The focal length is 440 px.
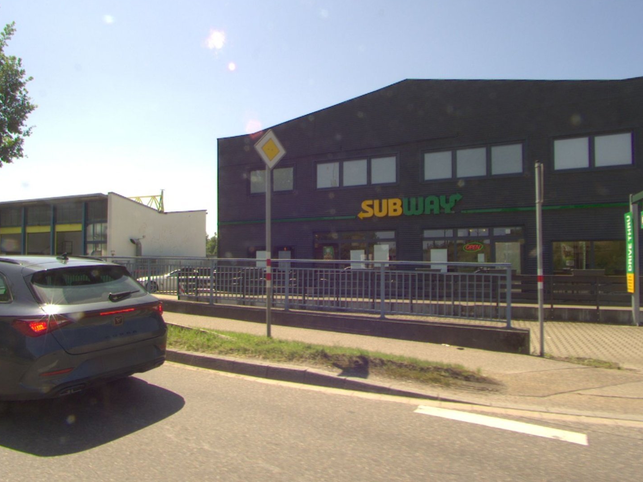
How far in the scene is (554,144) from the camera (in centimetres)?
1567

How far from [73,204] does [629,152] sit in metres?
31.7

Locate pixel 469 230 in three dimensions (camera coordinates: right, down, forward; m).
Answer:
(5.46, -0.36, 16.64)

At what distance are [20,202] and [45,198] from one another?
2.87 meters

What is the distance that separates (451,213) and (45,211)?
29037mm

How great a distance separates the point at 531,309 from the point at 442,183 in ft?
19.1

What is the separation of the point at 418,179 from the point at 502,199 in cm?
306

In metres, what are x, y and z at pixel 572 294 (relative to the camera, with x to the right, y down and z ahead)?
(8.46, 1.73, 15.35)

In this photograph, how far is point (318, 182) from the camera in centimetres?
1895

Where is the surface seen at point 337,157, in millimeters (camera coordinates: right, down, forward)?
(641, -3338, 18560)

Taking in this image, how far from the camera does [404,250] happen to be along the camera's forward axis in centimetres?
1737

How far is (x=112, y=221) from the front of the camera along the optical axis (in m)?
28.8

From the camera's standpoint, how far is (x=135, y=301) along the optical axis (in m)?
4.18

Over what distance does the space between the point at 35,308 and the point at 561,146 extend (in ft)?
54.3

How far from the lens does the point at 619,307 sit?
40.1 ft

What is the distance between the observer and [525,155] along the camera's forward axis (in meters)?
15.9

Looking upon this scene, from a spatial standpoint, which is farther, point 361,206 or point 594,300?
point 361,206

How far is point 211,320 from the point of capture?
9629 mm

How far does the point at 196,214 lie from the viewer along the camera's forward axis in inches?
1478

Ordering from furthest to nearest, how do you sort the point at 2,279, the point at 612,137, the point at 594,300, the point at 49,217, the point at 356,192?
the point at 49,217 → the point at 356,192 → the point at 612,137 → the point at 594,300 → the point at 2,279

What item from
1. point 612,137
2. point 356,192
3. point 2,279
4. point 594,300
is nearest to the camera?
point 2,279

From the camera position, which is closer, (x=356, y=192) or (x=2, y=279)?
(x=2, y=279)

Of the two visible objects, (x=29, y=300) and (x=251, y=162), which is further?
(x=251, y=162)
